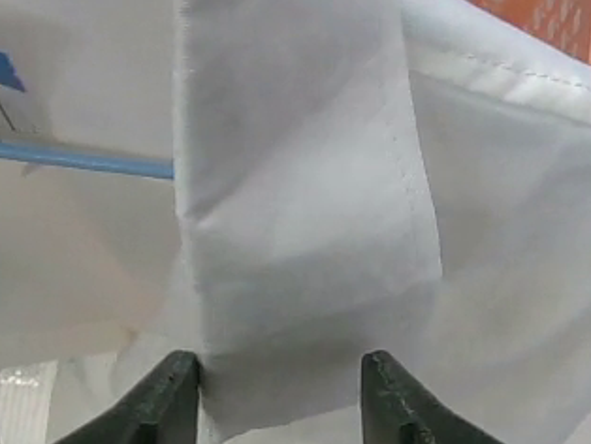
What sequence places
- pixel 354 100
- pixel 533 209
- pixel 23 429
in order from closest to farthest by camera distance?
pixel 354 100, pixel 533 209, pixel 23 429

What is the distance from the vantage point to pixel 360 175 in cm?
14.5

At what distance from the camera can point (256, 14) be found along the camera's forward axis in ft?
0.423

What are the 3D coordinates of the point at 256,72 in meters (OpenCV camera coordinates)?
(-0.007, -0.026, 0.132)

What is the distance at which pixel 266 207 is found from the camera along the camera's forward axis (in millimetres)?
139

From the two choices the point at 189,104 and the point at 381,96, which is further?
the point at 381,96

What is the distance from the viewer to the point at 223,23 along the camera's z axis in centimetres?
12.5

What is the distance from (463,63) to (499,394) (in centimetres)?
9.1

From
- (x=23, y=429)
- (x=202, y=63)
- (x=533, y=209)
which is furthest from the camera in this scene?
(x=23, y=429)

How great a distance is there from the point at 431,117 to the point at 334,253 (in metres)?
0.040

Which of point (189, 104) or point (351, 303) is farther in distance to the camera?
point (351, 303)

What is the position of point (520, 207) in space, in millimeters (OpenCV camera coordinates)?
(52, -3, 173)

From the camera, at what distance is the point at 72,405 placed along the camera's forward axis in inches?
19.79

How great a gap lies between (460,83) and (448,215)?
32mm

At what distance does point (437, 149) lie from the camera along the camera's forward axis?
16.4cm

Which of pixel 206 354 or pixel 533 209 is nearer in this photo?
pixel 206 354

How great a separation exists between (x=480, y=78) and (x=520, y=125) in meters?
0.014

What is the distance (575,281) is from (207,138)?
103mm

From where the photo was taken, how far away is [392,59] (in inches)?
5.88

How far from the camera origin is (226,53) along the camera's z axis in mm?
127

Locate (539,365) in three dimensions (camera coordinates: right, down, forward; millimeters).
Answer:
(64, 38, 193)

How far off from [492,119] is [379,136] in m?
0.030

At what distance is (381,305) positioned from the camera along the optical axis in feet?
0.505
